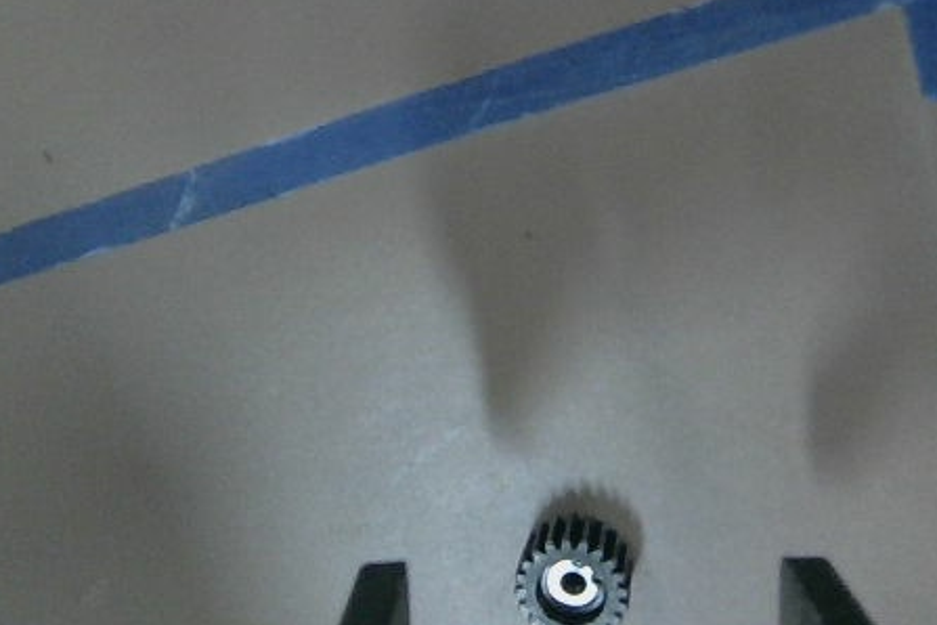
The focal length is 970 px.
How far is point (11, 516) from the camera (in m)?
0.21
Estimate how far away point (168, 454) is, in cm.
20.0
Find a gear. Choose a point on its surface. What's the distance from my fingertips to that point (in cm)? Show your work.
Where the fingertips would meet: at (591, 609), depth ~ 16.0 cm
Gear: at (573, 577), depth ~ 18.8 cm
Ahead = object depth - fingertip depth = 18.8 - 16.0 = 2.8 cm
Right of the fingertips ~ -0.2 cm
Down from the fingertips ~ 0.4 cm
Distance = sqrt(ahead**2 + right**2 + down**2) = sqrt(2.8**2 + (-0.2)**2 + 0.4**2) = 2.8 cm
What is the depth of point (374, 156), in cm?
18.1
